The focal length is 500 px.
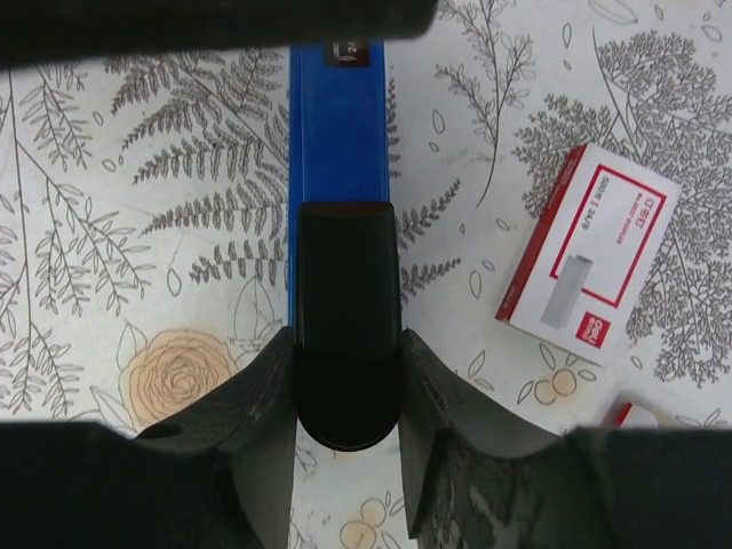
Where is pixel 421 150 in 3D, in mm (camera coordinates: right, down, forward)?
(20, -44, 177)

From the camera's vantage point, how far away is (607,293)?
17.0 centimetres

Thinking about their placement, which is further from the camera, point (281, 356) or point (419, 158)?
point (419, 158)

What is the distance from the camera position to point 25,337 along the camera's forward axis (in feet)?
0.53

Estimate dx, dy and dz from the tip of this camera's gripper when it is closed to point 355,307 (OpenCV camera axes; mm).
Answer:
(2, -12, -24)

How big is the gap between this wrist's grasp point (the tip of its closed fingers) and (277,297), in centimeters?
3.6

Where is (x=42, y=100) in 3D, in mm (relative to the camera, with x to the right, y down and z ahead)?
(-111, -60, 166)

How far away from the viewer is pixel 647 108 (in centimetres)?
18.6

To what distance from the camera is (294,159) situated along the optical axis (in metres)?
0.13

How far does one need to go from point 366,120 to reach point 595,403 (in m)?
0.13

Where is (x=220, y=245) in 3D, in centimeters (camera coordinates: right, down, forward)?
(-5.0, -1.0, 16.9)

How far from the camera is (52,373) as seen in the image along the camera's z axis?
0.534ft

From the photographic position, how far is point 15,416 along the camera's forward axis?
16.1cm

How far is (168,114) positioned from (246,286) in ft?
0.21

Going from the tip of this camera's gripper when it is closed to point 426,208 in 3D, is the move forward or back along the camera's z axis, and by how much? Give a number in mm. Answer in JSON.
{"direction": "forward", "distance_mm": 28}

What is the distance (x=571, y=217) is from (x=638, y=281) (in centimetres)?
3.2

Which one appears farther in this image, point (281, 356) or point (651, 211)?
point (651, 211)

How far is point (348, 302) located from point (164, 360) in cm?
8.0

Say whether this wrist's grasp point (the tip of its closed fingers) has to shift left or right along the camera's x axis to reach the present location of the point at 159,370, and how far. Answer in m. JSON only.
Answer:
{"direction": "left", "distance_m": 0.066}

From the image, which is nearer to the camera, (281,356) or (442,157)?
(281,356)

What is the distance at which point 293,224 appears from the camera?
0.447 feet

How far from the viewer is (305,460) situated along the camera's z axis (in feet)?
0.56

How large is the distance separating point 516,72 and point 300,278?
0.12m

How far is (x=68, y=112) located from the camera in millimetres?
167

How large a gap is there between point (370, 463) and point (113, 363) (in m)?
0.09
